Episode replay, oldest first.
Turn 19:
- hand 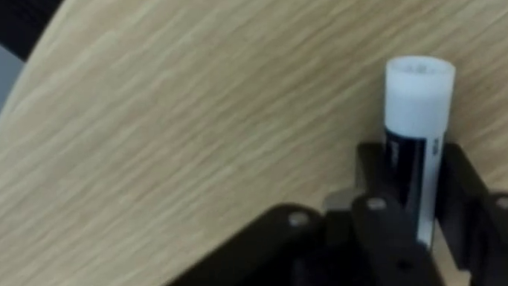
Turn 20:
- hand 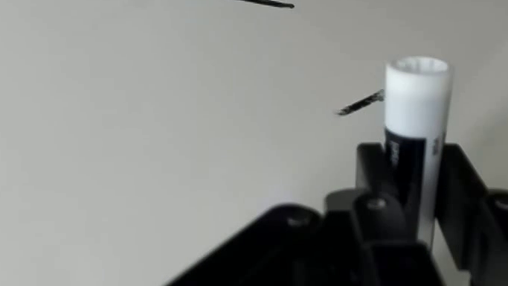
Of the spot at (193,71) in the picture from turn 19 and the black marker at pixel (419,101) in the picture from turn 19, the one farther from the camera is the spot at (193,71) in the picture from turn 19.
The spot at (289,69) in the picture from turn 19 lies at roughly 6.2 in from the camera.
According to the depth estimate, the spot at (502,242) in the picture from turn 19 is 4.2 in from the camera.
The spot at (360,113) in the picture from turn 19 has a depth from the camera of 6.4 in.
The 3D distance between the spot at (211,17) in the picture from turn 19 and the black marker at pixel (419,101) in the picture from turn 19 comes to 2.4 in.
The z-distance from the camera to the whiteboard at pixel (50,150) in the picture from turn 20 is 9.9 in.
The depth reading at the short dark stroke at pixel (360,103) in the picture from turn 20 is 11.0 in.
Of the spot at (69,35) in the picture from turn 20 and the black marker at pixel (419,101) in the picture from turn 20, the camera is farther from the spot at (69,35) in the picture from turn 20.
